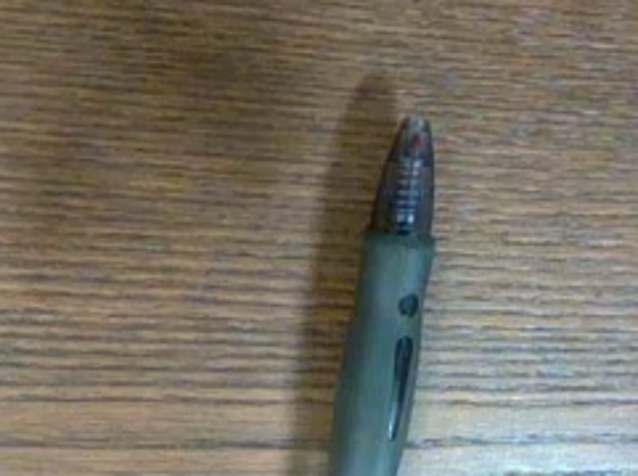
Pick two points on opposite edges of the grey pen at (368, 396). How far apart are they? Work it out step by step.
Physical size: about 1.1 cm
Edges: (336, 392), (412, 403)
Size in pixels = sqrt((412 - 336)^2 + (403 - 392)^2) = 77 px
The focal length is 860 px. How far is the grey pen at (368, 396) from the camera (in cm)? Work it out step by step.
Depth = focal length * physical size / size in pixels = 860 * 1.1 / 77 = 12.3 cm
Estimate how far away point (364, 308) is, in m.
0.13
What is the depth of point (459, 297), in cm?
13.7
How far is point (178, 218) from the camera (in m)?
0.13
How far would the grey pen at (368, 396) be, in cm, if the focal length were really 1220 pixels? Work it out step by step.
Depth = focal length * physical size / size in pixels = 1220 * 1.1 / 77 = 17.4 cm
